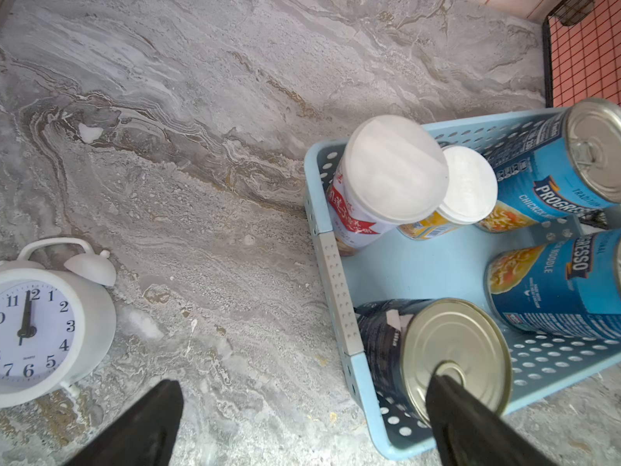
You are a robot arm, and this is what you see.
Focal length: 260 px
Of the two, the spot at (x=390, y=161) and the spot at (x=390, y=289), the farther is the spot at (x=390, y=289).
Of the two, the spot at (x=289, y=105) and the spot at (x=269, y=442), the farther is the spot at (x=289, y=105).
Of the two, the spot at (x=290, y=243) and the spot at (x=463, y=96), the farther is the spot at (x=463, y=96).
